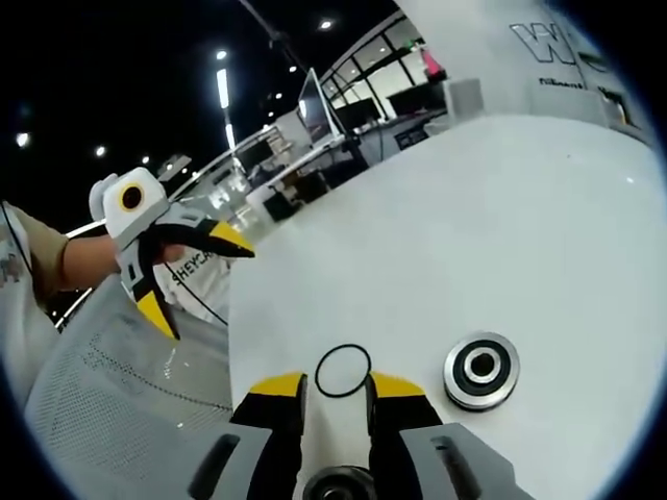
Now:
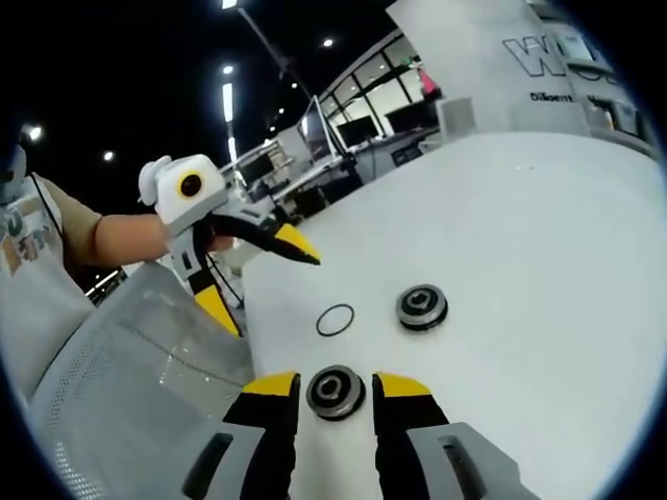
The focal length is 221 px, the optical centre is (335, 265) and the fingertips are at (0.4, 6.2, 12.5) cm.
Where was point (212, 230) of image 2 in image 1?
[160, 240]
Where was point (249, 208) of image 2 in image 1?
[189, 213]
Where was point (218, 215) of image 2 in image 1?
[160, 224]
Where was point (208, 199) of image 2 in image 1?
[150, 209]
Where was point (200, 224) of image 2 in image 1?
[146, 235]
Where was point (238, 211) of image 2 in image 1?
[178, 218]
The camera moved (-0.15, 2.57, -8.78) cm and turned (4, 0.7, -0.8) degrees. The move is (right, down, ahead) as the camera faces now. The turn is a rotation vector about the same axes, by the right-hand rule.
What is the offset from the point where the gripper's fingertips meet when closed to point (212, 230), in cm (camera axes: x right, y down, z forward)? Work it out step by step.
Match in image 1: (160, 240)
Lens distortion: too large to triangulate
Estimated depth ≈ 21.7 cm
Right of the camera ≈ -13.9 cm
Down from the camera ≈ -3.9 cm
Offset = (right, down, depth) − fingertips = (-13.9, -3.9, 21.7) − (0.4, 6.2, 12.5) = (-14.3, -10.1, 9.2) cm
Between the fingers? no
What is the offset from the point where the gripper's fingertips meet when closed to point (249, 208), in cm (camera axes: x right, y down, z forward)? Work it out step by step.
Match in image 1: (189, 213)
Lens distortion: too large to triangulate
Estimated depth ≈ 21.2 cm
Right of the camera ≈ -9.0 cm
Down from the camera ≈ -5.9 cm
Offset = (right, down, depth) − fingertips = (-9.0, -5.9, 21.2) − (0.4, 6.2, 12.5) = (-9.4, -12.1, 8.7) cm
Between the fingers? no
